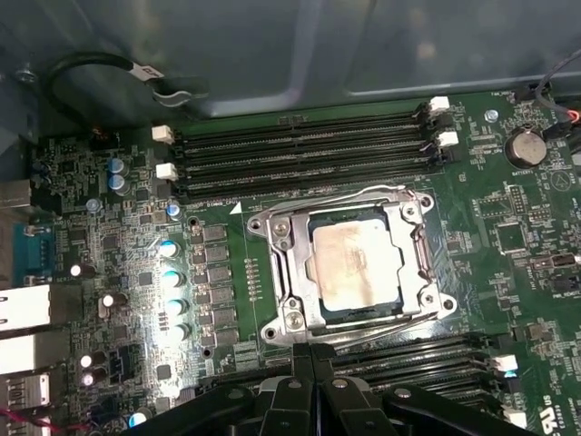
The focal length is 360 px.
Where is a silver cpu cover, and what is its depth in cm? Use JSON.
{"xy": [349, 253], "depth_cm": 18.2}
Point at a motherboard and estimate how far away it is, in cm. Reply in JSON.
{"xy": [221, 242], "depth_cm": 18.5}
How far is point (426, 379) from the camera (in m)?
0.177
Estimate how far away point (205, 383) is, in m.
0.172
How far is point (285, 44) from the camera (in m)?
0.153
